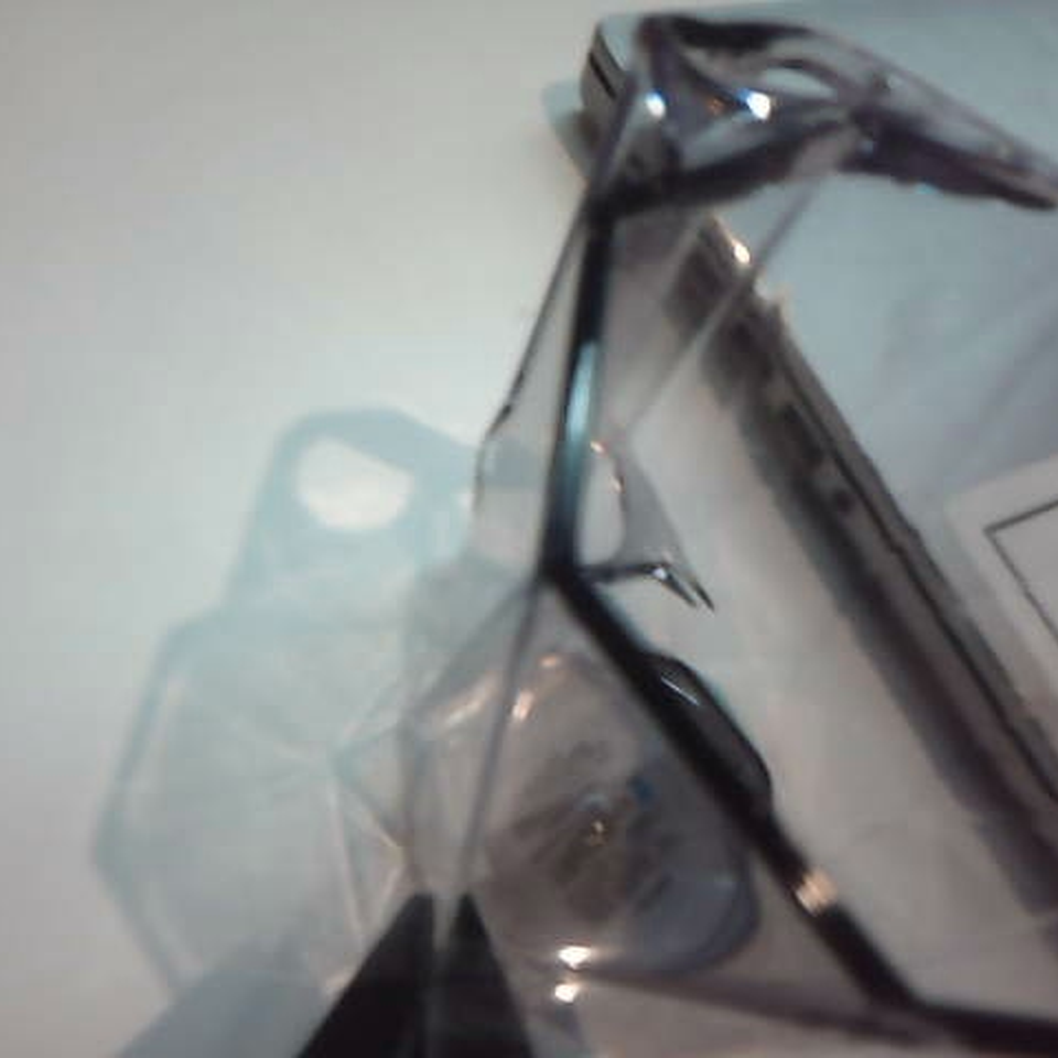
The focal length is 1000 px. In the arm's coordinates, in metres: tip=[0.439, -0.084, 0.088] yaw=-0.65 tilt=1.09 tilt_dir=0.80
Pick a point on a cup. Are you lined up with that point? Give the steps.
Cup: at (741, 554)
Spot straight below the gripper: (384, 1008)
Offset right in the picture ≈ 0.059 m
Offset up in the picture ≈ 0.080 m
Picture right, in the arm's axes = (cos(yaw), sin(yaw)) = (cos(-0.65), sin(-0.65)) = (0.796, -0.605)
Picture up, in the arm's axes = (-sin(yaw), cos(yaw)) = (0.605, 0.796)
Move = offset right × picture right + offset up × picture up = 0.059 × (0.796, -0.605) + 0.080 × (0.605, 0.796) = (0.095, 0.028) m
Goal = tip + move = (0.439, -0.084) + (0.095, 0.028) = (0.534, -0.056) m
Distance to move = √(0.095² + 0.028²) = 0.099 m
Lined up (within 0.02 m)? 0.099 ≥ 0.02, so no
